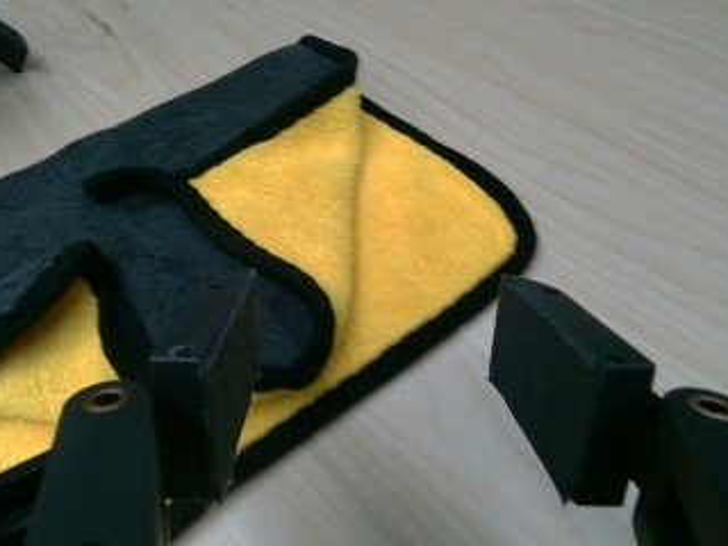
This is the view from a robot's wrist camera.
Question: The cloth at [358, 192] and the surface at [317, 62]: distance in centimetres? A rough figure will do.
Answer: Around 9 cm, point to point.

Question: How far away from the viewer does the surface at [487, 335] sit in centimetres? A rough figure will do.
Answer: It's about 19 cm away.

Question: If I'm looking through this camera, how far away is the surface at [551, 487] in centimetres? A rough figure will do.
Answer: The camera is 16 cm from the surface at [551, 487].

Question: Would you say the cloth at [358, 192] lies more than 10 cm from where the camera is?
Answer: Yes

